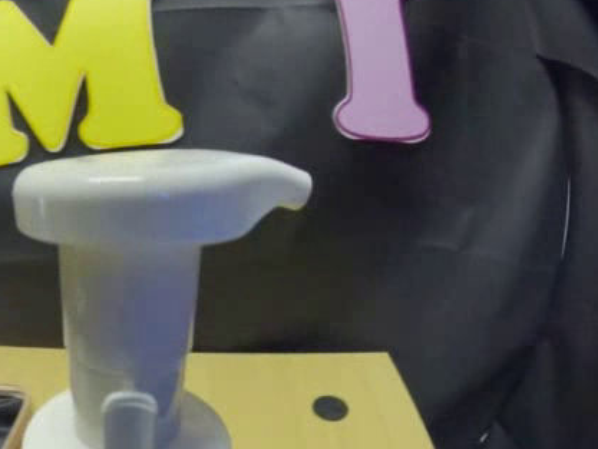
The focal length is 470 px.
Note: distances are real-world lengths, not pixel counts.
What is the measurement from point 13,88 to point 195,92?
293 millimetres

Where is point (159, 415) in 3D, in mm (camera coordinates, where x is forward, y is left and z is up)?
(72, 23, -37)

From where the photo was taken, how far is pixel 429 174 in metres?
0.764

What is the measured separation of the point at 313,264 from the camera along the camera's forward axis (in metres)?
0.780

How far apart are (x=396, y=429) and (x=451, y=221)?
39.0cm

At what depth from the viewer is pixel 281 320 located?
0.803 meters

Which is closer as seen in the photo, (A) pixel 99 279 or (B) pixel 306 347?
(A) pixel 99 279

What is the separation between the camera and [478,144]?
0.766 metres

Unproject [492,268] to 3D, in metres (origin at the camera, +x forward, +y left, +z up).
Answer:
(0.821, -0.361, -0.062)

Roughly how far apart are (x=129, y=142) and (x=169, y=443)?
2.252 feet

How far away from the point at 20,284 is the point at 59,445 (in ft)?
2.612

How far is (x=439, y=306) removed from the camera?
827mm

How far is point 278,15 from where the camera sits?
667mm

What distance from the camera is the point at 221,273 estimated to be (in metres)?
0.770

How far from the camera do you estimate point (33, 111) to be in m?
0.663

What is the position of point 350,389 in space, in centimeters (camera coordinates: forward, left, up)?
(68.6, -9.0, -27.3)

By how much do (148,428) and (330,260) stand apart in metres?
0.721

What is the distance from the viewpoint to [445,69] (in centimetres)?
72.4

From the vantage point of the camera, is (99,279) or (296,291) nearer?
(99,279)

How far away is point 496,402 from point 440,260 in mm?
406
